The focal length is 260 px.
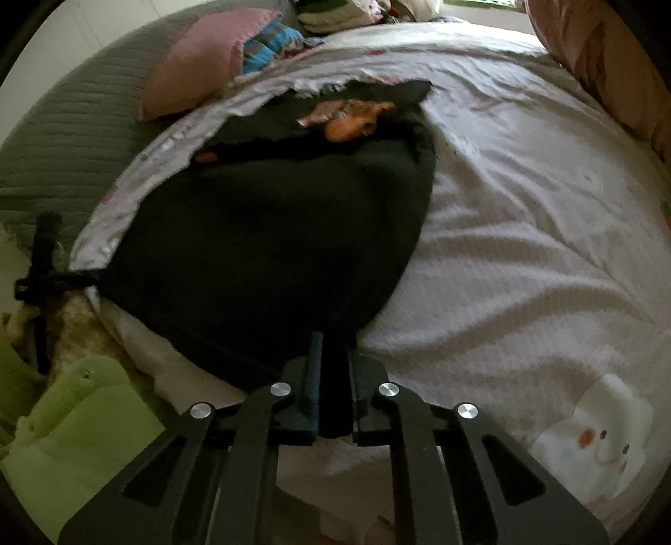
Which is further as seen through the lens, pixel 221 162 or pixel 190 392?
pixel 221 162

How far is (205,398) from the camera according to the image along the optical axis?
0.15 m

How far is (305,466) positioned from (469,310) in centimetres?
11.7

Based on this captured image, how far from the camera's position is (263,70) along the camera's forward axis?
1.990 feet

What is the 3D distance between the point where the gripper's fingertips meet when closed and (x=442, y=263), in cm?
7.8

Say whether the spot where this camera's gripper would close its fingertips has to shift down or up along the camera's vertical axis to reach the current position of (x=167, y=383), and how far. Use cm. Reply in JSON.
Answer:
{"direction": "down", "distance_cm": 5.2}

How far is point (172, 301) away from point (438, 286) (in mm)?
204

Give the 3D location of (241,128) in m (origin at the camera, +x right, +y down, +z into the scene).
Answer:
(-0.150, -0.241, 0.354)

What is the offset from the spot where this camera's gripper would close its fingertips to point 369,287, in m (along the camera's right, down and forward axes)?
(0.019, -0.030, 0.014)

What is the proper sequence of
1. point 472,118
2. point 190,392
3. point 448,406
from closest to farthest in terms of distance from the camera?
1. point 448,406
2. point 190,392
3. point 472,118

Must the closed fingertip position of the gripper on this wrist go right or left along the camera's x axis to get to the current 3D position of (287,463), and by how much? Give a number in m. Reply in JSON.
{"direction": "left", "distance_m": 0.026}

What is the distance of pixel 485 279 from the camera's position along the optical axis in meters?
0.13

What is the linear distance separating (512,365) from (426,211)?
0.371 ft

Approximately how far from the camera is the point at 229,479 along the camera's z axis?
0.134 feet

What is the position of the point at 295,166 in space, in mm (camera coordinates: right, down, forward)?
(-37, -109, 239)

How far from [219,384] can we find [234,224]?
0.14 metres

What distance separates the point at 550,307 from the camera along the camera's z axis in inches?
4.01

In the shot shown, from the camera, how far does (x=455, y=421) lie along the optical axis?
0.205 feet

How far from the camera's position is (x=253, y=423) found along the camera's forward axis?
0.06 meters

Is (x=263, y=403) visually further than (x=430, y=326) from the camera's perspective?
No

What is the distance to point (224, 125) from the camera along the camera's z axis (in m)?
0.41

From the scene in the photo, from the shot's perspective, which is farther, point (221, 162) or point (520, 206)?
point (221, 162)

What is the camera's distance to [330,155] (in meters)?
0.24

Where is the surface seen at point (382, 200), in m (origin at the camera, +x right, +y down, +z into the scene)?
(0.035, -0.053, 0.174)

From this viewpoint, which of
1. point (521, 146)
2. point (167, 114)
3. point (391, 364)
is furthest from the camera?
point (167, 114)

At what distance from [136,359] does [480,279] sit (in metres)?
0.30

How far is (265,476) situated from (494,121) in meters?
0.35
